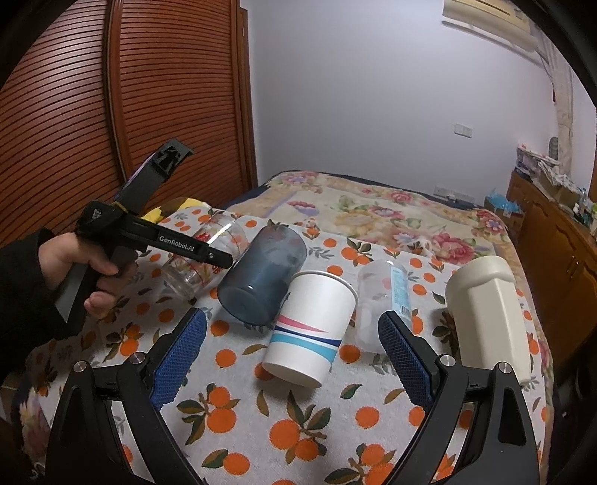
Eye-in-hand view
<question>How far is the surface at [452, 132] to the tabletop at [298, 428]? (in inches) Roughly is fine. Reply in plain English.</question>
<answer>The surface at [452, 132] and the tabletop at [298, 428] are 85 inches apart.</answer>
<question>Order the surface at [224, 192] and the tabletop at [298, 428] by distance to the camera: which is closest? Reply in plain English.</question>
<answer>Of the two, the surface at [224, 192] and the tabletop at [298, 428], the one nearest the camera is the tabletop at [298, 428].</answer>
<question>Which one's nearer, the surface at [196, 81] or the surface at [452, 132]? Reply in plain English.</question>
<answer>Between the surface at [196, 81] and the surface at [452, 132], the one closer to the camera is the surface at [196, 81].</answer>
<question>How far is the surface at [378, 276] from where the picture was taken? (in inches) Roughly is fine. Reply in plain English.</question>
<answer>From where the picture was taken, the surface at [378, 276] is about 8 inches away.</answer>
<question>Is the surface at [221, 221] more remote from the camera than the surface at [272, 379]? Answer yes or no.</question>
<answer>Yes.</answer>
<question>What's the distance from my viewpoint to the surface at [273, 304]? (in inches) Roughly is fine. Reply in plain English.</question>
<answer>The distance from the camera to the surface at [273, 304] comes out to 8 inches.</answer>
<question>From the surface at [221, 221], how far is the surface at [272, 379]? (in inches) Roughly is fine. Reply in plain English.</question>
<answer>The real-world distance between the surface at [221, 221] and the surface at [272, 379] is approximately 8 inches.</answer>
